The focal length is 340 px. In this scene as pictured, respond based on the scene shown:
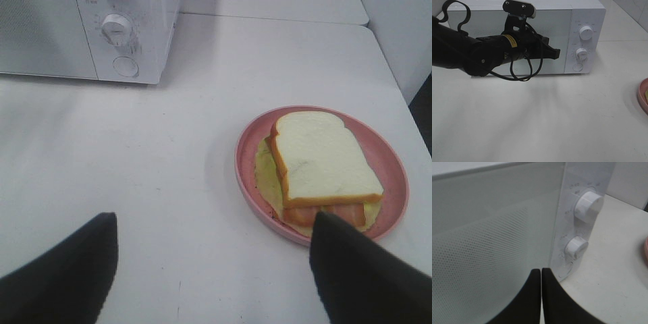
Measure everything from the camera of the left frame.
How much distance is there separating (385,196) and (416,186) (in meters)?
0.06

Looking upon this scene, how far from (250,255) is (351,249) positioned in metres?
0.29

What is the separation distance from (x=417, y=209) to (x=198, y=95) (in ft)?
1.10

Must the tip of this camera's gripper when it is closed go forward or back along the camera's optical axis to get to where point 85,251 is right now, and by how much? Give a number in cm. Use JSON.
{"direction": "back", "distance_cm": 3.0}

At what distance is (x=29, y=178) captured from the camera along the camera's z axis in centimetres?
42.0

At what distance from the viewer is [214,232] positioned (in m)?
0.38

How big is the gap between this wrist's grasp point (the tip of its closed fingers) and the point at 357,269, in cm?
4.8

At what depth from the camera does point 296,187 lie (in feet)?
1.21

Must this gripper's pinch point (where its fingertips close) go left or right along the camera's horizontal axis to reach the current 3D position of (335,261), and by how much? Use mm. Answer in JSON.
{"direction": "right", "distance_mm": 36}

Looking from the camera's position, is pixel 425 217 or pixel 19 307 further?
pixel 425 217

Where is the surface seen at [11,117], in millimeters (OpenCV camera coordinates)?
(-289, -44, 483)

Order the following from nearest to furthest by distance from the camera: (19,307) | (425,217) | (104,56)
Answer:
(19,307), (425,217), (104,56)

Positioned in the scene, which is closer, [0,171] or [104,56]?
[0,171]

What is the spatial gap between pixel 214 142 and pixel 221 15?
34.0cm

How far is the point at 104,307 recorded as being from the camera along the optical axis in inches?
12.99

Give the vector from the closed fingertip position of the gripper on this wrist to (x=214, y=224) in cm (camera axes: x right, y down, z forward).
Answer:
(-0.2, 5.6, 26.8)

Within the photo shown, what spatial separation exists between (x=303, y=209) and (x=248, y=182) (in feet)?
0.24

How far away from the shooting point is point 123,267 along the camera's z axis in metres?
0.35

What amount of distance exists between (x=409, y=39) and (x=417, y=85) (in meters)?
0.07

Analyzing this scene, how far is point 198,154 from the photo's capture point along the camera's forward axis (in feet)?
1.49

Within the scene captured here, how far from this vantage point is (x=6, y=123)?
47.6 cm

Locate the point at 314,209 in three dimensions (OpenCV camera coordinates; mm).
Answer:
(110, 67, 376)

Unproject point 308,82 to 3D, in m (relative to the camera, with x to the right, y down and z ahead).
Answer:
(0.153, -0.110, 0.560)

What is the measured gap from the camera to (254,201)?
385 millimetres

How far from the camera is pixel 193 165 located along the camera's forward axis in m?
0.44

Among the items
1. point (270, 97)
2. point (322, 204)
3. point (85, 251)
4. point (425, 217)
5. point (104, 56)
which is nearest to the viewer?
point (85, 251)

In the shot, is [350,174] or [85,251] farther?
[350,174]
